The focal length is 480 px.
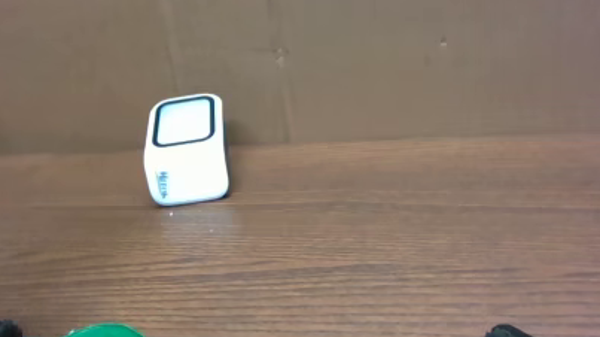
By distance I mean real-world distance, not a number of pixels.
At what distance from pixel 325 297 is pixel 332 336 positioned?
0.130 ft

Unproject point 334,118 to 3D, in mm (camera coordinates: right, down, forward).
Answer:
(42, -64, 634)

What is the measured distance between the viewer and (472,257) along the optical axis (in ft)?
1.317

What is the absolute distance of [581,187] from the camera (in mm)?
479

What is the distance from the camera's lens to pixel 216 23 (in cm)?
60.5

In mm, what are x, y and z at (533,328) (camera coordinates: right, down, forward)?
(151, 105, 330)

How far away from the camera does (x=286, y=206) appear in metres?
0.506

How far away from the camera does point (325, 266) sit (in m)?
0.410

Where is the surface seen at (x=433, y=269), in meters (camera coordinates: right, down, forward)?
(0.104, 0.079, 0.393)

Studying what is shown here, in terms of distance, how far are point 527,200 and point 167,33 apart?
1.523 feet

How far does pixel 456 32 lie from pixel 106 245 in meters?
0.444

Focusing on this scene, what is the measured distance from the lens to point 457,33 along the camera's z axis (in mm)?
560

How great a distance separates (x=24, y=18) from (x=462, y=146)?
618 mm

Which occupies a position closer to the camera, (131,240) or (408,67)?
(131,240)

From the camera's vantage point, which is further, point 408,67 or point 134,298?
point 408,67

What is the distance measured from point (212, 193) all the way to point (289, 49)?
0.209 meters

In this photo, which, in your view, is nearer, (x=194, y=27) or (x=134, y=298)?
(x=134, y=298)

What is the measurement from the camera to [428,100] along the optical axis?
0.601m

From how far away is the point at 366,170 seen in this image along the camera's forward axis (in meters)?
0.561

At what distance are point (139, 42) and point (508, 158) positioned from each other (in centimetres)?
48.0

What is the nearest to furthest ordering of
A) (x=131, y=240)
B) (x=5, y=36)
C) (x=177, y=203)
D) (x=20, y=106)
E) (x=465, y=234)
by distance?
(x=465, y=234), (x=131, y=240), (x=177, y=203), (x=5, y=36), (x=20, y=106)

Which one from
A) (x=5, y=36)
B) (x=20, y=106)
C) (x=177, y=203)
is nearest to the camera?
(x=177, y=203)

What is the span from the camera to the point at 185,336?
35.2cm
